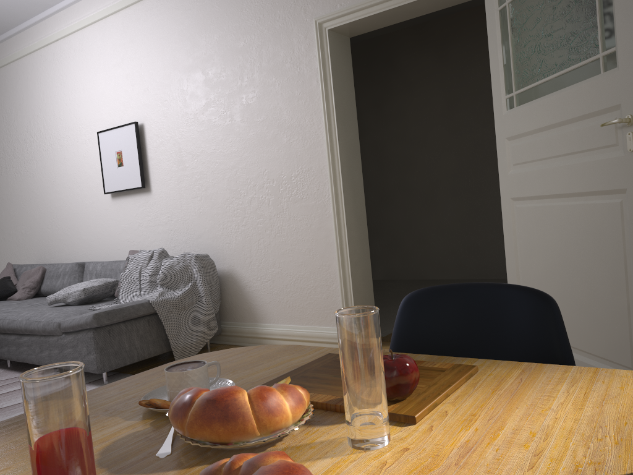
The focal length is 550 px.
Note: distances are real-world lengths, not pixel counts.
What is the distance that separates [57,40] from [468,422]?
19.6 feet

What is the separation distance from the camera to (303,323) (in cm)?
396

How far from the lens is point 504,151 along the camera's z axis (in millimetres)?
2927

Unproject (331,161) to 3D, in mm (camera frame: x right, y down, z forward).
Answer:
(-50, -511, 3665)

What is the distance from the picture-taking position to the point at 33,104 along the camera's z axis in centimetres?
574

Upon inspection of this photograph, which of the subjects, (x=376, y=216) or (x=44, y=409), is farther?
(x=376, y=216)

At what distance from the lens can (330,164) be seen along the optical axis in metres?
3.67

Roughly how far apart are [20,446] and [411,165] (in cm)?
665

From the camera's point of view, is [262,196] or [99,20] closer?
[262,196]

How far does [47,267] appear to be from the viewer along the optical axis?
17.3 feet

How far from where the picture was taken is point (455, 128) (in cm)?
668

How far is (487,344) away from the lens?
1.15 m

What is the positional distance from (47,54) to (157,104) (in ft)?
5.85

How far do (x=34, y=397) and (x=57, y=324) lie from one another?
3666mm

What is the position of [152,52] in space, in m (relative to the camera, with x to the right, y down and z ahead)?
(-1.56, -1.56, 4.60)

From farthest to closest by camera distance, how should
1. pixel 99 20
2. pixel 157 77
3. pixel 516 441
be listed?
pixel 99 20
pixel 157 77
pixel 516 441

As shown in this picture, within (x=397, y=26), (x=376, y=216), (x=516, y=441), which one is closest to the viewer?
(x=516, y=441)

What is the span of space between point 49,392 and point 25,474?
0.78ft

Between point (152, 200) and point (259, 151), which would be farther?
point (152, 200)

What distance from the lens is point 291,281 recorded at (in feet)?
13.1

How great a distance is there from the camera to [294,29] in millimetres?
3760

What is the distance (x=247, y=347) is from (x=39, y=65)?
573 centimetres

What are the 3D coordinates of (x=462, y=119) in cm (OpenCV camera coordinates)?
(150, -144, 663)
